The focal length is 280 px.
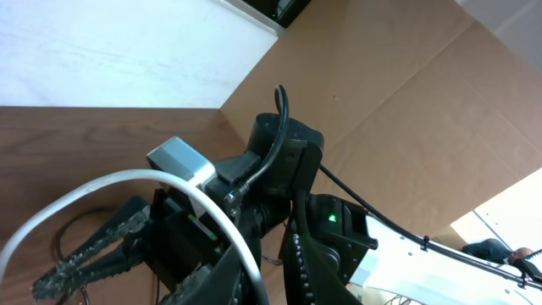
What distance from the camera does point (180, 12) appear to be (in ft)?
1.970

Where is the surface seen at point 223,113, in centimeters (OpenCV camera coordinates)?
(-19.3, -15.7, 108.3)

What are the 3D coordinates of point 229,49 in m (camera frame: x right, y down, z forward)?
(-0.130, -0.311, 0.825)

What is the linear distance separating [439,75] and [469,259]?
0.658 meters

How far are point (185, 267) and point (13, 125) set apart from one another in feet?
1.718

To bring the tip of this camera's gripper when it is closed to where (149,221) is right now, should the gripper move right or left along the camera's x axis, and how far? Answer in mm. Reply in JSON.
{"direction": "left", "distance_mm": 96}

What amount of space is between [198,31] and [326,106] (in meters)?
0.457

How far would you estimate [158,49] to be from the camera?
2.114 feet

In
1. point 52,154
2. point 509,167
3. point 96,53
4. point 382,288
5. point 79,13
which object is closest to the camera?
point 382,288

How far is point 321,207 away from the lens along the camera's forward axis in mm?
282

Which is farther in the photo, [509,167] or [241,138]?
[241,138]

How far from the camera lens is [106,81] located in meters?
0.616

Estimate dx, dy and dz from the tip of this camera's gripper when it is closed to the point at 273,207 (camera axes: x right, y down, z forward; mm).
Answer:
(2, 19, 175)

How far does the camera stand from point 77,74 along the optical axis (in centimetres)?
55.5

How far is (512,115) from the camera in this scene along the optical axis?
0.731 m

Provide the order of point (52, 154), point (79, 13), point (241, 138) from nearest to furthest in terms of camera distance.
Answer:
1. point (79, 13)
2. point (52, 154)
3. point (241, 138)

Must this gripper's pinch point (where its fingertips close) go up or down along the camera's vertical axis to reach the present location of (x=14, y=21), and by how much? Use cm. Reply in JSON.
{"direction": "up", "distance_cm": 23.3}

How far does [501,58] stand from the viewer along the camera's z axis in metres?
0.720

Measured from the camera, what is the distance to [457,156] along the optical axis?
792 mm

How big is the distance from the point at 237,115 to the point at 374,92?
19.67 inches

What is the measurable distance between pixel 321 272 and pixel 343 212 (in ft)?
0.744

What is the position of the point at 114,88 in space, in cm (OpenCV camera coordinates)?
(-37.7, -15.3, 64.9)

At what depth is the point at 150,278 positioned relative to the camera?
1.596 ft

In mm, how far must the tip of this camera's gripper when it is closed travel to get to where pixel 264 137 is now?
144

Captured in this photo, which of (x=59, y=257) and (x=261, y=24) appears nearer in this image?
(x=59, y=257)

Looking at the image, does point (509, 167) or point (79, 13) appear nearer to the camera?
point (79, 13)

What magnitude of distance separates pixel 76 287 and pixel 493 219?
111.73 inches
